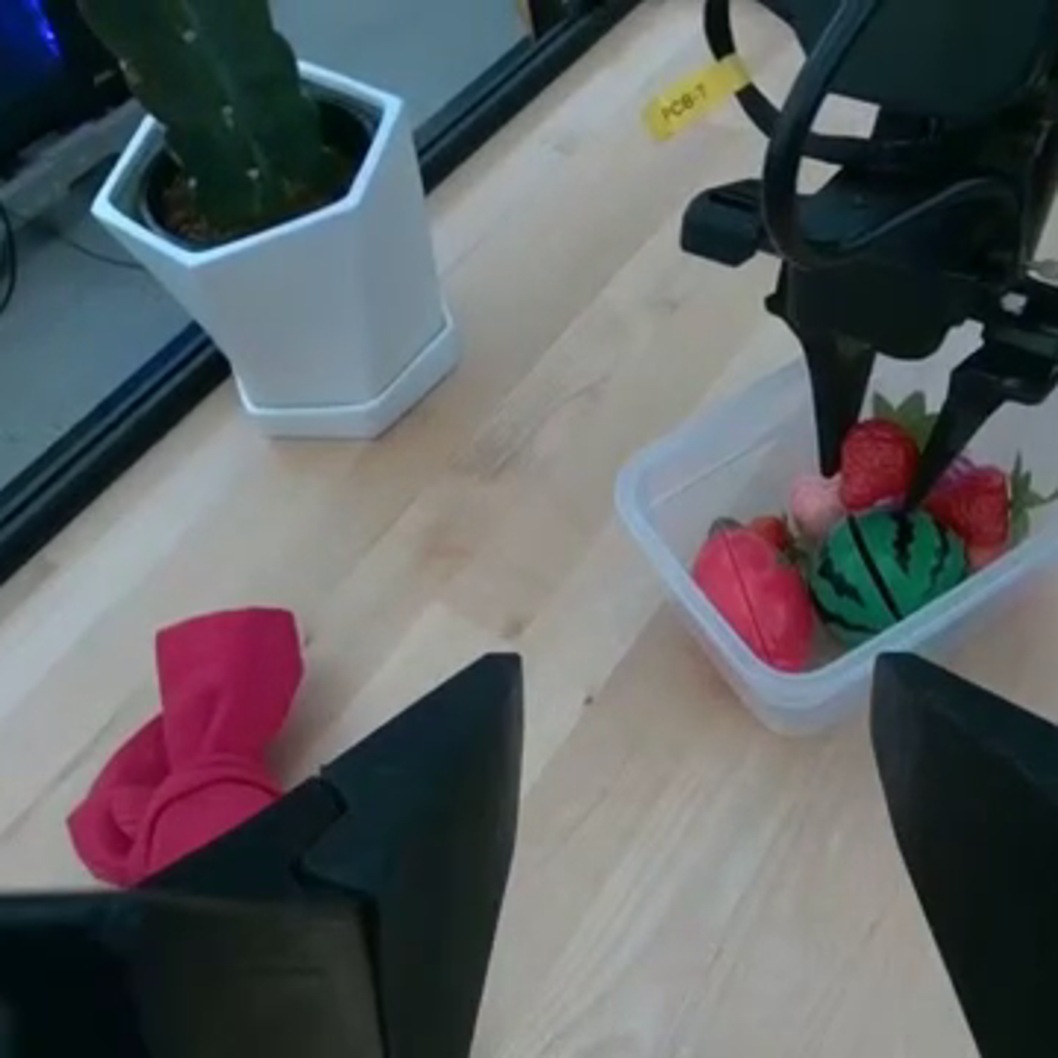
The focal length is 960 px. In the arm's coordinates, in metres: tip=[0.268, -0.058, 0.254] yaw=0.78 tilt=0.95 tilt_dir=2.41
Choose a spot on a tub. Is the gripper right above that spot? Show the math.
Tub: pixel (686, 504)
Where the gripper would land: (717, 1022)
Error right in the image ≈ -0.001 m
Error up in the image ≈ 0.181 m
Image right, in the arm's axes = (cos(yaw), sin(yaw)) = (cos(0.78), sin(0.78)) = (0.711, 0.703)
Image up, in the arm's axes = (-sin(yaw), cos(yaw)) = (-0.703, 0.711)
Move = error right · image right + error up · image up = -0.001 · (0.711, 0.703) + 0.181 · (-0.703, 0.711) = (-0.128, 0.128) m
Target = tip + move = (0.268, -0.058) + (-0.128, 0.128) = (0.140, 0.070) m
Length of the move = √((-0.128)² + 0.128²) = 0.181 m
Lined up (within 0.02 m)? 0.181 ≥ 0.02, so no
